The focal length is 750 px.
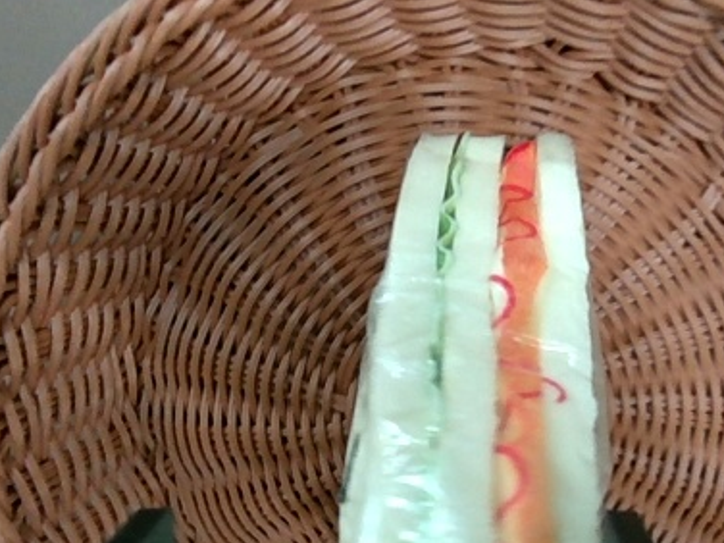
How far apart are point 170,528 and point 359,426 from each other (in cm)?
4.5

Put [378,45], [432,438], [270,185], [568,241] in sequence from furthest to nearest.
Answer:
[270,185], [378,45], [568,241], [432,438]

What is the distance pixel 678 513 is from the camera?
9.45 inches

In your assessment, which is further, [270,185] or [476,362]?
[270,185]

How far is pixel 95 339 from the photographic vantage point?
0.243m

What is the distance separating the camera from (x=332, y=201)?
24.2 centimetres

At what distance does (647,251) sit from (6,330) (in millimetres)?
192

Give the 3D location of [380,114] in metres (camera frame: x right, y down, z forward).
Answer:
(0.006, -0.049, 0.235)

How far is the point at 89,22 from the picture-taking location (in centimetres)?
25.9

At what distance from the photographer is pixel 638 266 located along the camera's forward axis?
0.232m

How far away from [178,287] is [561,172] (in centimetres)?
12.8

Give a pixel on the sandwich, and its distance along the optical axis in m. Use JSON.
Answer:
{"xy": [474, 432], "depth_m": 0.157}

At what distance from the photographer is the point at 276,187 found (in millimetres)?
244

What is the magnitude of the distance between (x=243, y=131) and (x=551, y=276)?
109 mm

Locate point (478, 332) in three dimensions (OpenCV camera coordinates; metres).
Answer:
(0.027, 0.014, 0.173)

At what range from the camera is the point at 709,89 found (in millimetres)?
203

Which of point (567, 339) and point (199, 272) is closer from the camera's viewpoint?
point (567, 339)

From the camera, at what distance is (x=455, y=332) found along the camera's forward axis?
0.174m
